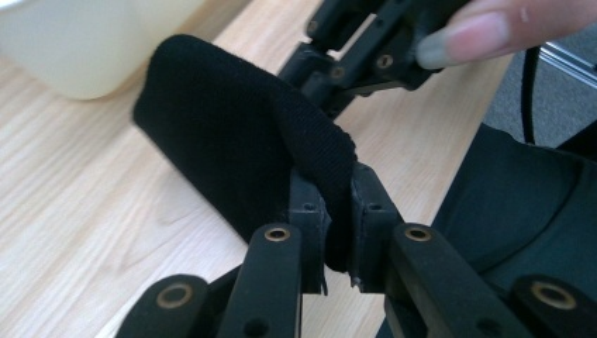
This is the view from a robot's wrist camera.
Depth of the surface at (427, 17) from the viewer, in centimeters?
~10 cm
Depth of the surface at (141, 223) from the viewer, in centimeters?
~17 cm
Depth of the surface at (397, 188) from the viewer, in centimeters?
~18 cm
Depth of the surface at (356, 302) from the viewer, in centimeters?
~16 cm
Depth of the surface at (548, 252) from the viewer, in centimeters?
~22 cm
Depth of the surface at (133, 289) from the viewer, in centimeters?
~16 cm
